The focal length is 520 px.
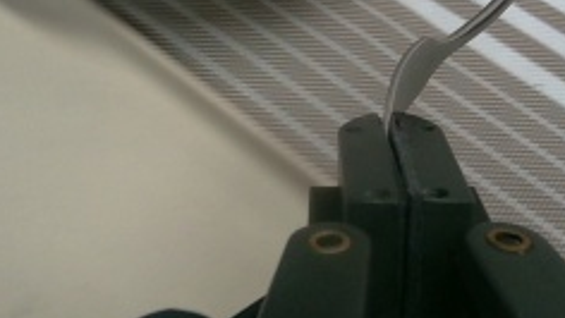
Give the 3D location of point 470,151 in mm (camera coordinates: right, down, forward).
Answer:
(70, -3, 189)

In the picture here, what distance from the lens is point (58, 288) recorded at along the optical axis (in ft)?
0.557

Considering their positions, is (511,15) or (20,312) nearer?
(20,312)

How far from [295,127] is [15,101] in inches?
3.95

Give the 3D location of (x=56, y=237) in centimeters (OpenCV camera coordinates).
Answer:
(-7.1, 2.5, 17.6)

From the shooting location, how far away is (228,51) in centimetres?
20.6

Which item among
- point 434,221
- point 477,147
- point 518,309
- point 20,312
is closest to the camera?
point 518,309

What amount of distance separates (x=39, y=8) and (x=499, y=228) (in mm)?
200

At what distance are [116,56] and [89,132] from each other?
3.2cm

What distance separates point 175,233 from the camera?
0.176 meters

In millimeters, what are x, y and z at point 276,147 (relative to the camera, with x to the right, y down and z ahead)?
(-2, -4, 181)

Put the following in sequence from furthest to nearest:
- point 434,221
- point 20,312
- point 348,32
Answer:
1. point 348,32
2. point 20,312
3. point 434,221

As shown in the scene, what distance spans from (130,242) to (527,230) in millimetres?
133

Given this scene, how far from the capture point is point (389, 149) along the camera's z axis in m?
0.105

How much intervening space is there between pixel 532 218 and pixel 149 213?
132 mm

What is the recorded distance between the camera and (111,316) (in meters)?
0.166

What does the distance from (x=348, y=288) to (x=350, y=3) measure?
0.568ft

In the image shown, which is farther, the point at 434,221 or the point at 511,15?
the point at 511,15

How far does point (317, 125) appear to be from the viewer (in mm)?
193

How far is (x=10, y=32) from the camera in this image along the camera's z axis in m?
0.208

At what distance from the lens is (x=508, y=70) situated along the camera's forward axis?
20.2 cm

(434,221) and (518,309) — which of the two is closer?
(518,309)

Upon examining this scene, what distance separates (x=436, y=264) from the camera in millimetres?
80
